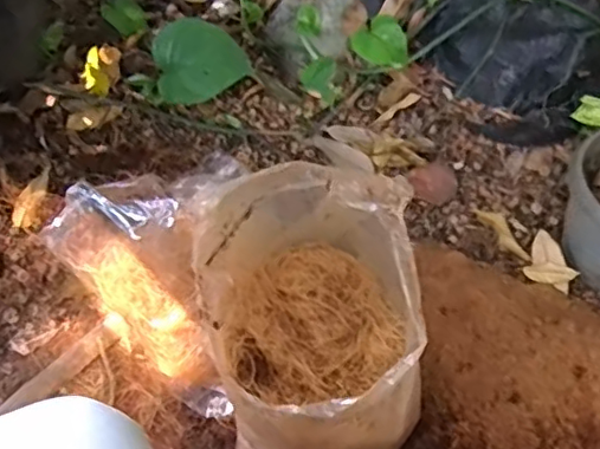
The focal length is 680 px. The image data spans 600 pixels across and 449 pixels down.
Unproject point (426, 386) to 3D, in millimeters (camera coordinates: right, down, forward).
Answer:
(161, 208, 885)

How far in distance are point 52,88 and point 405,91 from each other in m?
0.615

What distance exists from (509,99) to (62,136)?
29.94 inches

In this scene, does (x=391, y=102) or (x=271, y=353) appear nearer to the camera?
(x=271, y=353)

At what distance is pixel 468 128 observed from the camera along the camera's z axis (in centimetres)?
117.1

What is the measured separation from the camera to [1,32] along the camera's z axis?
1044mm

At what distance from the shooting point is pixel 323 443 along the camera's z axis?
68.0cm

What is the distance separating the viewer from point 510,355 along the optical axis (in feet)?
2.857

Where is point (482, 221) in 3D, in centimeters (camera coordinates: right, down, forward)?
(29.3, -0.5, 110.7)

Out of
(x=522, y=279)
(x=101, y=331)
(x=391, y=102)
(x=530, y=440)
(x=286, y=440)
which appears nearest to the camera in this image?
(x=286, y=440)

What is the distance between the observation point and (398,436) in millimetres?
716

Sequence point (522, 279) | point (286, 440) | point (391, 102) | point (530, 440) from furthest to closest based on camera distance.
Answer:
1. point (391, 102)
2. point (522, 279)
3. point (530, 440)
4. point (286, 440)

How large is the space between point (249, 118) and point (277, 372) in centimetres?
57.5

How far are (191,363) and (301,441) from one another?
222mm

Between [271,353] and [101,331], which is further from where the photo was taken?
[101,331]

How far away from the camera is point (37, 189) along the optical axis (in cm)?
102.6

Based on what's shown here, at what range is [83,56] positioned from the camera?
122.7 centimetres

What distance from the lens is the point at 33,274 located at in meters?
0.964

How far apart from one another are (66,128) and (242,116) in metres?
0.297

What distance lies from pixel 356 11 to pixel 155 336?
70.1cm

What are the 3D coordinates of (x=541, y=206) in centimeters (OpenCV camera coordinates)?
(39.5, -3.1, 113.0)

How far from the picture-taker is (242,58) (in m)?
1.045

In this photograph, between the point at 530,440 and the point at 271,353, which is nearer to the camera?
the point at 271,353
